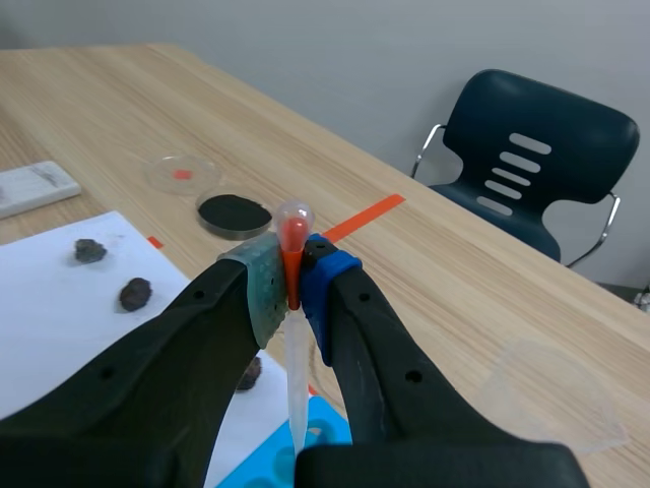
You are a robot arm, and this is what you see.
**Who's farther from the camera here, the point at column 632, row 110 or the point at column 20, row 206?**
the point at column 632, row 110

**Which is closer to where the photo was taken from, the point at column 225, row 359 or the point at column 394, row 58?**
the point at column 225, row 359

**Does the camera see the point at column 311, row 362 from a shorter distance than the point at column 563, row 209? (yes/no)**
yes

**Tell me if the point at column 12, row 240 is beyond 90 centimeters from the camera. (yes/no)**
no

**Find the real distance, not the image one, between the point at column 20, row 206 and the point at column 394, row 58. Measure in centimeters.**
approximately 98.0 centimeters

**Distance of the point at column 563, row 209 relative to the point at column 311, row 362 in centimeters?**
approximately 108.2 centimeters

